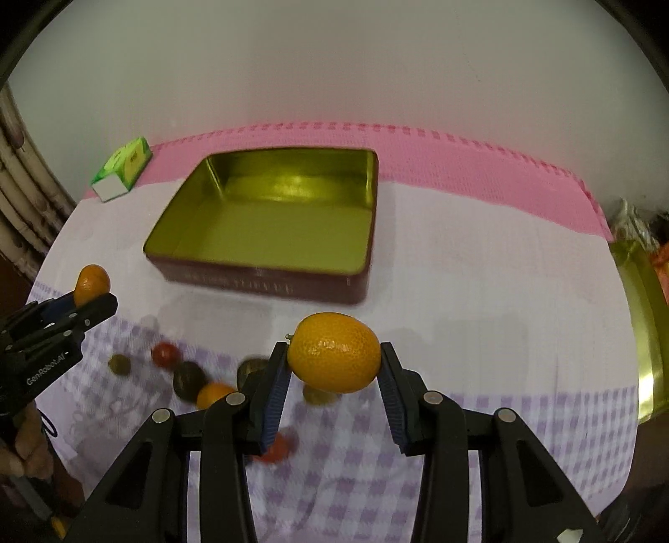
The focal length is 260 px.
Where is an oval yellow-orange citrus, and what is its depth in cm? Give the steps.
Pixel: (334, 353)
Endpoints: (290, 342), (379, 363)
Size in the image = √((379 − 290)² + (363 − 342)²) = 91 px
Actual size ≈ 3.9 cm
Distance = focal length × actual size ÷ size in the image = 260 × 3.9 ÷ 91 = 11.1 cm
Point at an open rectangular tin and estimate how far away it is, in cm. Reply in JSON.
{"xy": [267, 284], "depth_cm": 21.9}
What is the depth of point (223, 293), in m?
0.24
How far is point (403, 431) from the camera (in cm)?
6.9
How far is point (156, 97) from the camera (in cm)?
34.9
